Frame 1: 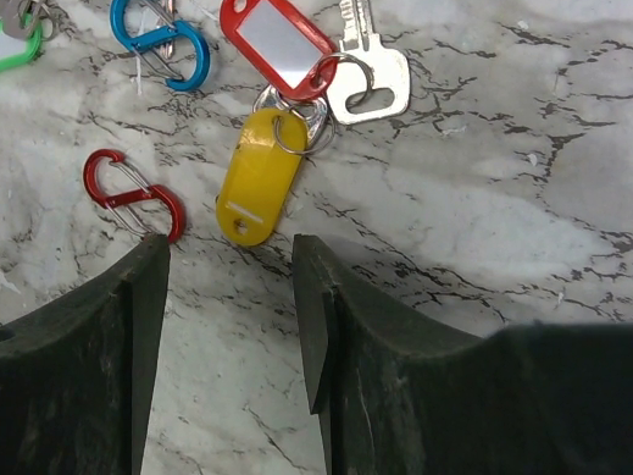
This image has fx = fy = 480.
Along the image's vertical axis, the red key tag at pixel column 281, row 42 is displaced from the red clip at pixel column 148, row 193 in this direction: up.
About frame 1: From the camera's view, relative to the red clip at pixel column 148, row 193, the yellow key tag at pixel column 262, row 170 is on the right.
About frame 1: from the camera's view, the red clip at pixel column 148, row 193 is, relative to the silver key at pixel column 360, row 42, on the left.
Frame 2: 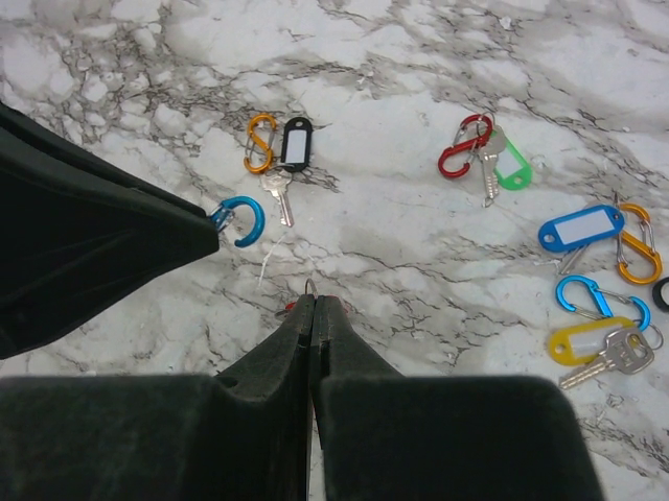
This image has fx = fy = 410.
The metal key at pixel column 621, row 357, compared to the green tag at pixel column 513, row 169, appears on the right side in the image.
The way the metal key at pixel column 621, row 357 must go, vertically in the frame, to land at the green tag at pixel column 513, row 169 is up.
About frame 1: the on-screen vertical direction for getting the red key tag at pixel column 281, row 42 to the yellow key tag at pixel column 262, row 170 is down
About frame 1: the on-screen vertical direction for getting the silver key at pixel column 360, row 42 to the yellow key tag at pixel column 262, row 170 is down
